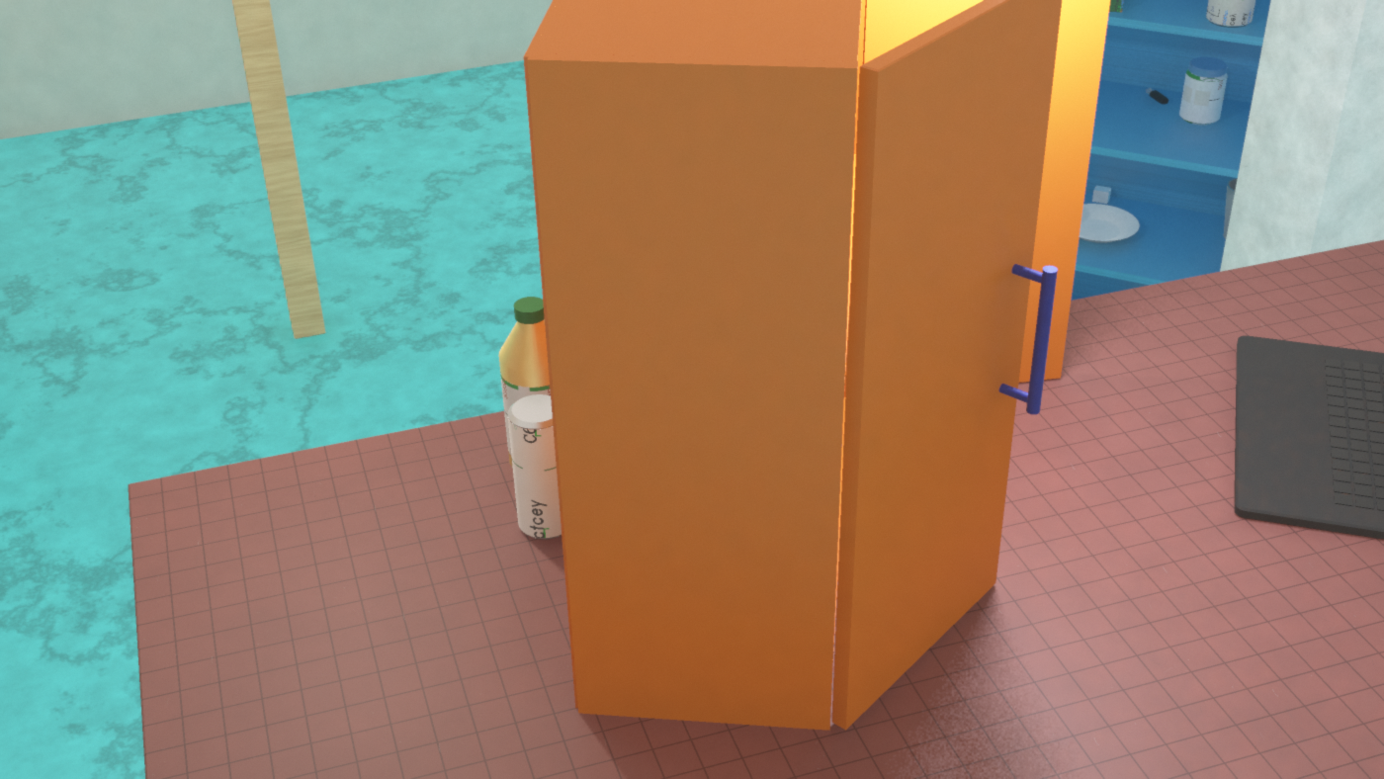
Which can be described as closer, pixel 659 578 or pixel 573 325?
pixel 573 325

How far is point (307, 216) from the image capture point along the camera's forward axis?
12.343 ft

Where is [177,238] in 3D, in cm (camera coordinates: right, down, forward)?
(-117.9, -34.5, 368.4)

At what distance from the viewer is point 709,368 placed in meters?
1.121

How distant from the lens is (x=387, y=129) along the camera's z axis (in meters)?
4.161

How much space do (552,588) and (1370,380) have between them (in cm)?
89.3

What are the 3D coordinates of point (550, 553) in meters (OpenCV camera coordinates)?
(-0.132, 0.152, 1.496)

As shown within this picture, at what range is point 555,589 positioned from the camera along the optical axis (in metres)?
1.453

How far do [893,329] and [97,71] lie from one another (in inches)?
139.73

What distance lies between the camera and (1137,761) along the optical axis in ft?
4.161

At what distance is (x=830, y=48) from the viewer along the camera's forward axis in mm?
1015

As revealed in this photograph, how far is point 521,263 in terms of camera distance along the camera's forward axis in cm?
355.8

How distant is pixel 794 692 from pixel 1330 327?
876mm

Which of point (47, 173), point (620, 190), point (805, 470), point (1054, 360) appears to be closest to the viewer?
point (620, 190)

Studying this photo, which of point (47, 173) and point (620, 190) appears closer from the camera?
point (620, 190)

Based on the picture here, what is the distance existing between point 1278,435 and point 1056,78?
427 millimetres

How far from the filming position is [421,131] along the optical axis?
4.147m

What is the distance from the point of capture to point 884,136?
3.340 feet

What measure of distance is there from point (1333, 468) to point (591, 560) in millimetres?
777

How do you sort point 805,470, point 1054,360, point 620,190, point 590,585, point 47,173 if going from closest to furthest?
point 620,190 < point 805,470 < point 590,585 < point 1054,360 < point 47,173

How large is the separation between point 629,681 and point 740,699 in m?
0.091

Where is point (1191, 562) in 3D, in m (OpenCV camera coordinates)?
(0.456, 0.158, 1.468)
